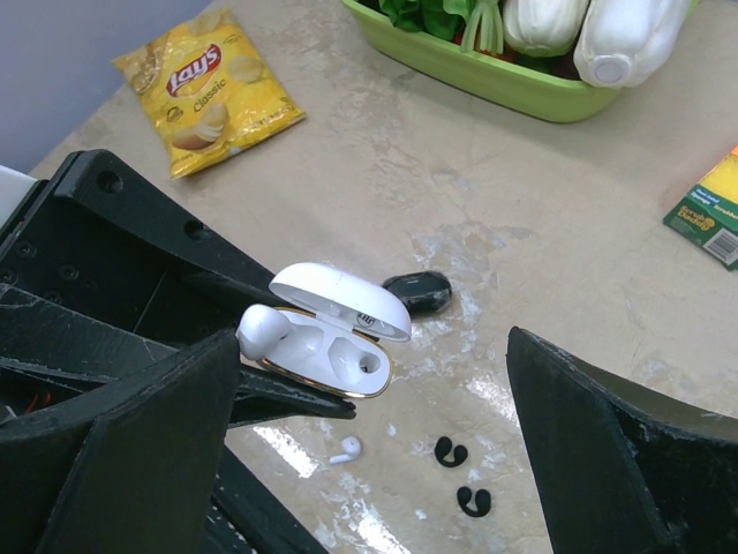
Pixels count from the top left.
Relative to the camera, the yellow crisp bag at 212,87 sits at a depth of 55 centimeters.
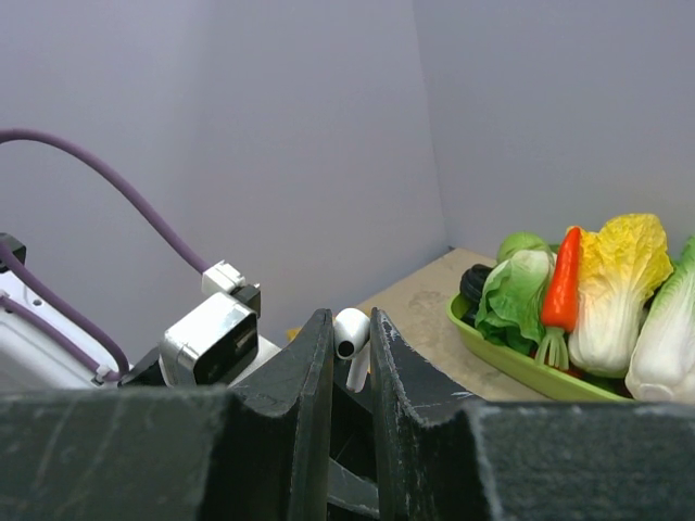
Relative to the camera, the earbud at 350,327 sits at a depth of 14 centimeters.
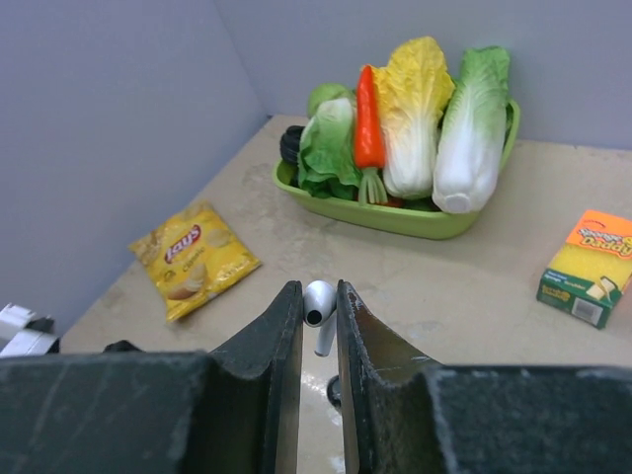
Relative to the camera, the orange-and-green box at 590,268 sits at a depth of 41 centimeters.
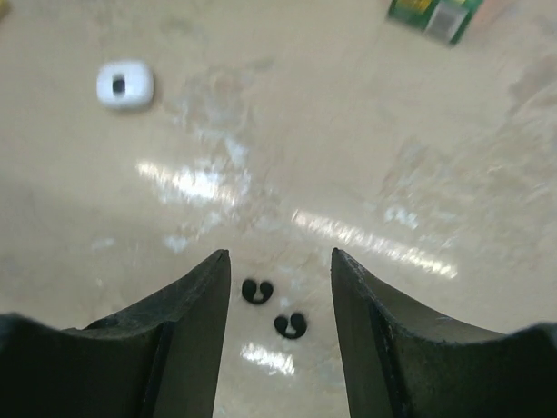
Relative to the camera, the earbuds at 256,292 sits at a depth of 31 centimeters.
